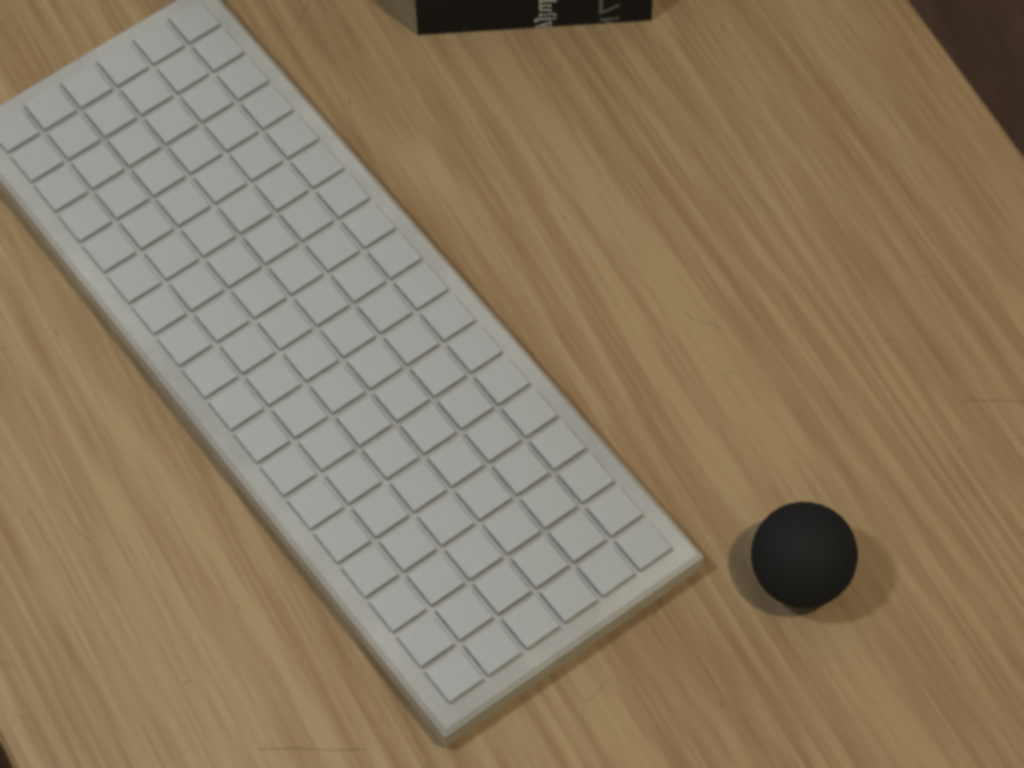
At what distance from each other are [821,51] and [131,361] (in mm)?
338

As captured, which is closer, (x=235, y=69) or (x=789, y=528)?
(x=789, y=528)

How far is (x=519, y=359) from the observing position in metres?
1.299

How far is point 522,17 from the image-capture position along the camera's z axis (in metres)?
1.389

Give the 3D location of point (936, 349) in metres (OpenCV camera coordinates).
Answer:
(0.180, -0.015, 1.316)

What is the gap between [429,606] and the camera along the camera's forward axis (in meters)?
1.245

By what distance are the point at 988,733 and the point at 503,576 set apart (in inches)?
7.96

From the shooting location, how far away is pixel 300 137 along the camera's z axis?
1.350 m

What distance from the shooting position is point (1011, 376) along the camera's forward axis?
1310 mm

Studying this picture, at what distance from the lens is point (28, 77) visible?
54.59 inches

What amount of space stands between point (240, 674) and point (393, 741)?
0.224 feet

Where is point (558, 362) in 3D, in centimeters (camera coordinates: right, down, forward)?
(2.0, -0.9, 131.5)

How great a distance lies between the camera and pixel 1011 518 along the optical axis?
127.8cm

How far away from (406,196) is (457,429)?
0.125 meters

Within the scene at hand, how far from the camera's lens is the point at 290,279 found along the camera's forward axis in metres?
1.316

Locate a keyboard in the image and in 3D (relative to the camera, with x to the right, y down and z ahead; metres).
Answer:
(335, 364), at (-0.074, -0.008, 1.299)

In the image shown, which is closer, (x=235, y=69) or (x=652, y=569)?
(x=652, y=569)
